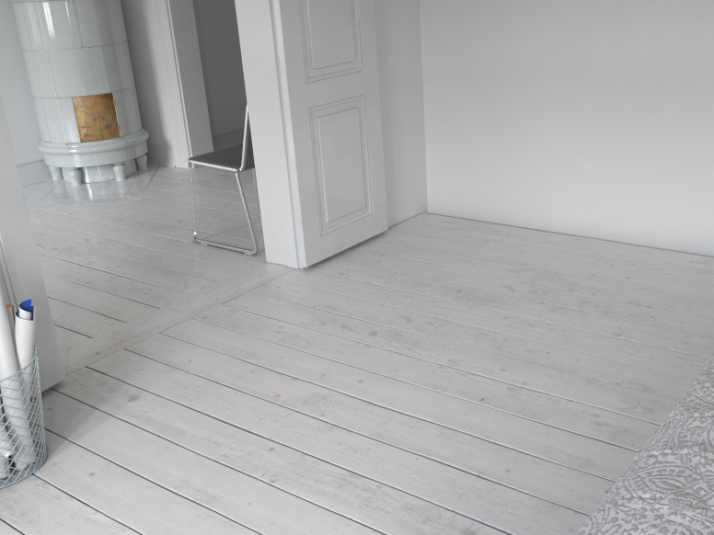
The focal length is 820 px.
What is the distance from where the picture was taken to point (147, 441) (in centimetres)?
264

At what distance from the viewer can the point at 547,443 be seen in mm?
2440

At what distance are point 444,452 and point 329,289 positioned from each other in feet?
4.76

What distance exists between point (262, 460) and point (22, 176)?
438 cm

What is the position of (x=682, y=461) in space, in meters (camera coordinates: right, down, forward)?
(0.53, 0.32, 1.31)

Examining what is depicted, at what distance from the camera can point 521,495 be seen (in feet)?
7.26

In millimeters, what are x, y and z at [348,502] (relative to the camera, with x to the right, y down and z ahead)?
(-24, 651, 2250)

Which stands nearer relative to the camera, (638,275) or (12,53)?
(638,275)

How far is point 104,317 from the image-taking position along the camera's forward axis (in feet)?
12.0

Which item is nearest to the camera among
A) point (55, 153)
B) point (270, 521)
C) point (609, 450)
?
point (270, 521)

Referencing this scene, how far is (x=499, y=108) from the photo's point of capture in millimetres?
4330

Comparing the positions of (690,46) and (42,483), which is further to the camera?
(690,46)

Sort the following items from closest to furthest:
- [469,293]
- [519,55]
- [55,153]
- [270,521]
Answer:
[270,521] → [469,293] → [519,55] → [55,153]

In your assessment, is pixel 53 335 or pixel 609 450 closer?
pixel 609 450

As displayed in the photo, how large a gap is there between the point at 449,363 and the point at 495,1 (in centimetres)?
211

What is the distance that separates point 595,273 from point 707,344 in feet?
2.65

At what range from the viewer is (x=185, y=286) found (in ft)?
12.9

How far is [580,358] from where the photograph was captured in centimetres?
294

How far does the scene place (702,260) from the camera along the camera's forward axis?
3.75 m

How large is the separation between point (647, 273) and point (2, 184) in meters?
2.66

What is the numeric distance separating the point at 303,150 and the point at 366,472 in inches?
73.5

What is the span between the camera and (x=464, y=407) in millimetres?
2679

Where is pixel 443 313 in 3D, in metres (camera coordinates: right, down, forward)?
(0.36, 0.19, 3.41)
